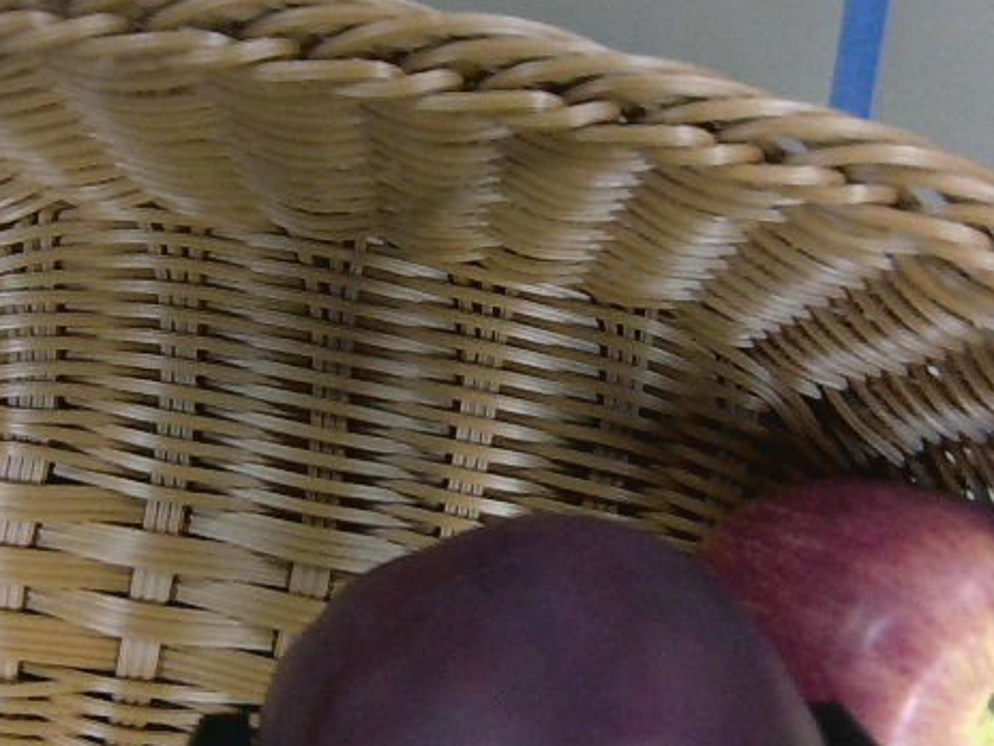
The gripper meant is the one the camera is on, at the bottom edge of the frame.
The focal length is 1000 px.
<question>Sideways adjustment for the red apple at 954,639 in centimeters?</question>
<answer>6.8 to the right</answer>
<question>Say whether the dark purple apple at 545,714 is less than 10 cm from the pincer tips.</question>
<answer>Yes</answer>
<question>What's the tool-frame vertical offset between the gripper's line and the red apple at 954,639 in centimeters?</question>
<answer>1.8 up</answer>
